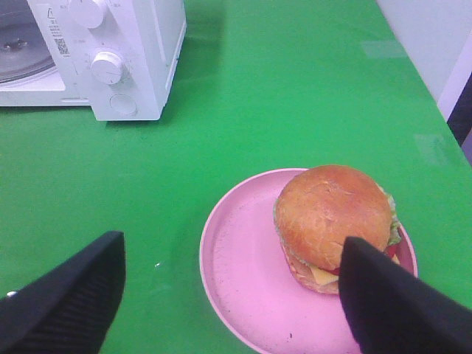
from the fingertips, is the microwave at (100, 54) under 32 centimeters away no
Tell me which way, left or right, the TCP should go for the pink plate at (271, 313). Going by the photo, right.
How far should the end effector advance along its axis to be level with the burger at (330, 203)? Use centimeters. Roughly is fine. About 18 centimeters along the axis.
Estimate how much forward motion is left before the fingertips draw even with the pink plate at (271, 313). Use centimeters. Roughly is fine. About 17 centimeters, forward only.
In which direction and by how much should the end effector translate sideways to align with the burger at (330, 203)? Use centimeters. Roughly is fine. Close to 8 centimeters right.
